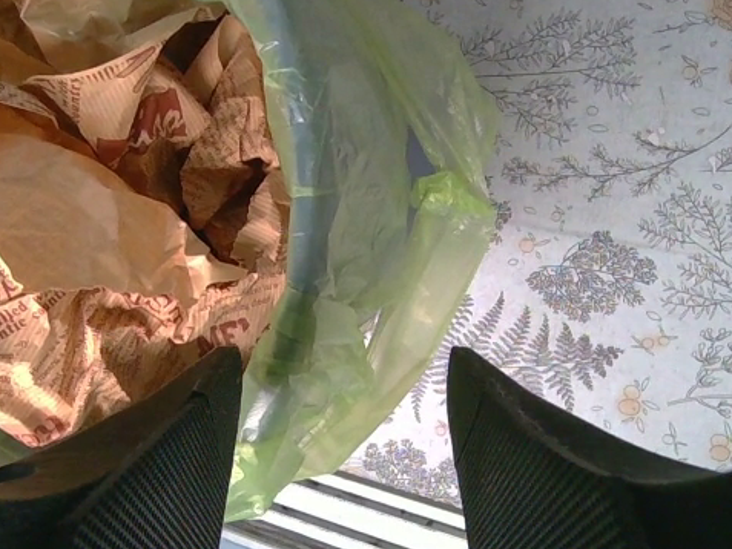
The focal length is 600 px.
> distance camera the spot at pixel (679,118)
35.8 cm
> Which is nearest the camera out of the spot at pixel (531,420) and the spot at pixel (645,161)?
the spot at pixel (531,420)
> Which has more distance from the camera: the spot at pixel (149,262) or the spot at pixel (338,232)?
the spot at pixel (149,262)
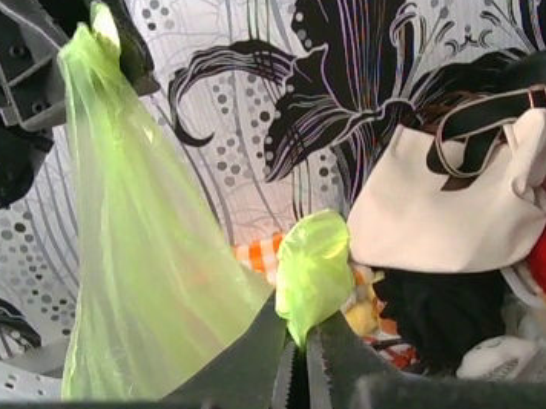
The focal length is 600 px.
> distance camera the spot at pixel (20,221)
84.7 cm
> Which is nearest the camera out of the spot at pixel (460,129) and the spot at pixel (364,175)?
the spot at pixel (460,129)
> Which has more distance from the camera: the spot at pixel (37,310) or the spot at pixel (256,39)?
the spot at pixel (37,310)
